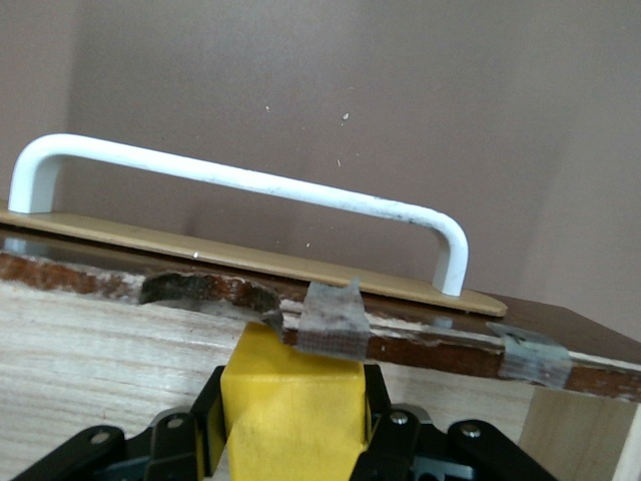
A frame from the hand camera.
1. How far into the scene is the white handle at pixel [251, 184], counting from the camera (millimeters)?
139 mm
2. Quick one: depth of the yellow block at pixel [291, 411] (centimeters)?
13.2 cm
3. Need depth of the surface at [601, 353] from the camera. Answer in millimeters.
123 mm
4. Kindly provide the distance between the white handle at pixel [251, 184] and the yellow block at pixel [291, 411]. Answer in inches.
3.1 in
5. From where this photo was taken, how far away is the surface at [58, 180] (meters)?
0.271 m
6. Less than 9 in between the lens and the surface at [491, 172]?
no
